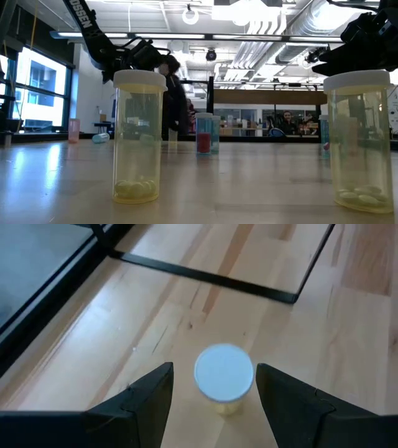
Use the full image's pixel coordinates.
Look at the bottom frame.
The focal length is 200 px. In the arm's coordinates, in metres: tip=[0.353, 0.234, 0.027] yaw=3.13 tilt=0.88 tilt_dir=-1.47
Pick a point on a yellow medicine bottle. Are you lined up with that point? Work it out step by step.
Yellow medicine bottle: pixel (224, 377)
Going straight down, the gripper lands at: (218, 372)
Error right in the image ≈ 0.003 m
Error up in the image ≈ -0.010 m
Image right, in the arm's axes = (cos(yaw), sin(yaw)) = (cos(3.13), sin(3.13)) = (-1.000, 0.012)
Image up, in the arm's axes = (-sin(yaw), cos(yaw)) = (-0.012, -1.000)
Move = error right · image right + error up · image up = 0.003 · (-1.000, 0.012) + (-0.010) · (-0.012, -1.000) = (-0.003, 0.010) m
Target = tip + move = (0.353, 0.234) + (-0.003, 0.010) = (0.350, 0.244) m
Length of the move = √((-0.003)² + 0.010²) = 0.010 m
Lined up (within 0.02 m)? 0.010 < 0.02, so yes
